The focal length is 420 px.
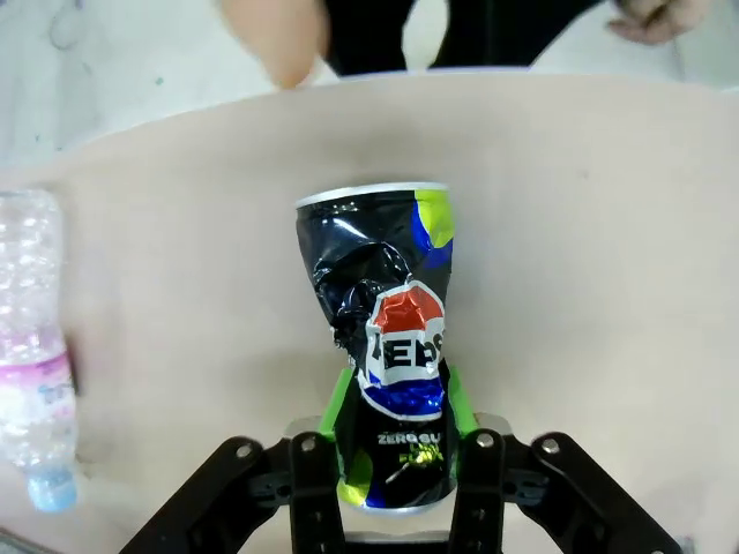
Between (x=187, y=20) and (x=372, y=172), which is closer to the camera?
(x=372, y=172)

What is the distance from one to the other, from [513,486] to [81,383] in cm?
20.8

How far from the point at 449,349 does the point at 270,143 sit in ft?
0.363

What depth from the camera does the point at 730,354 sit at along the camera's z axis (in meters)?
0.166

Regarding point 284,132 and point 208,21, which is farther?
point 208,21

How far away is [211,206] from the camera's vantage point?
16.3 cm

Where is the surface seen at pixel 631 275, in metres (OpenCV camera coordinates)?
(0.114, -0.004, 0.162)

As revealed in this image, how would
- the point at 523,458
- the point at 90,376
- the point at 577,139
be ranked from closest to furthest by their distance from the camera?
1. the point at 523,458
2. the point at 577,139
3. the point at 90,376

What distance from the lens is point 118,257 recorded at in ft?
0.549

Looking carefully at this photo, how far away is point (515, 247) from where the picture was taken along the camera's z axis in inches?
6.38

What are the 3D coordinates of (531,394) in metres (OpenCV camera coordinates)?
(0.069, 0.049, 0.172)

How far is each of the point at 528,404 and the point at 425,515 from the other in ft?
0.236

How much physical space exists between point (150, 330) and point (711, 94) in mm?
299

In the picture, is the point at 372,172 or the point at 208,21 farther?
the point at 208,21

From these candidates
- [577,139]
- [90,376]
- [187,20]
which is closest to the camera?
[577,139]

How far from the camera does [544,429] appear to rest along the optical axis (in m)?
0.174

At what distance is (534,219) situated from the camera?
0.525ft

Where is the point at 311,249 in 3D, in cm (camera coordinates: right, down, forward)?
(-1.9, -1.0, 12.7)

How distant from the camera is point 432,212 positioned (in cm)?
12.3

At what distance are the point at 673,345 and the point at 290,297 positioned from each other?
0.597 feet

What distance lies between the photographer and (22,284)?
140 millimetres

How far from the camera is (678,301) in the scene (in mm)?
163

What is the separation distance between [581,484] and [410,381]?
0.057 metres
